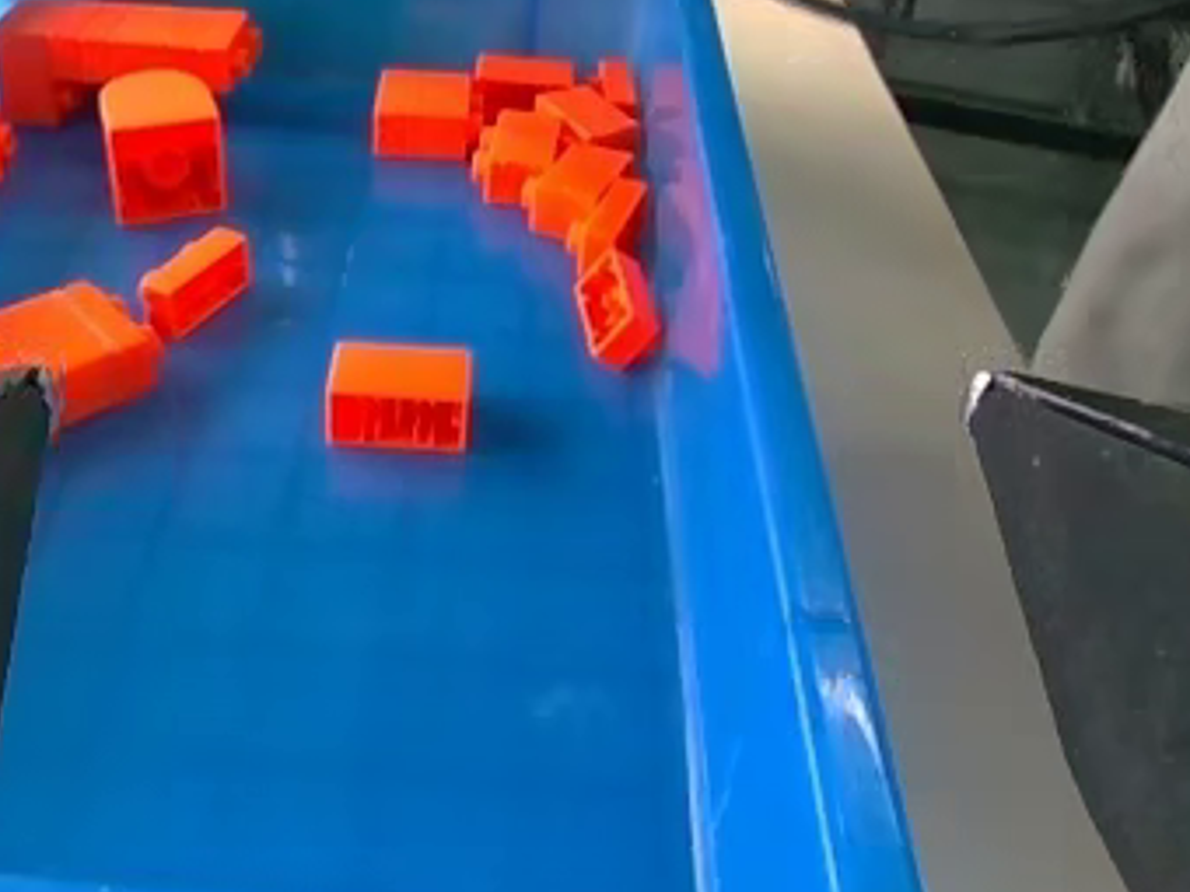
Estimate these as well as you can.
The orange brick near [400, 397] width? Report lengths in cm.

3.0 cm

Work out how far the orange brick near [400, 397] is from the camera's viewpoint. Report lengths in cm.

29.4 cm

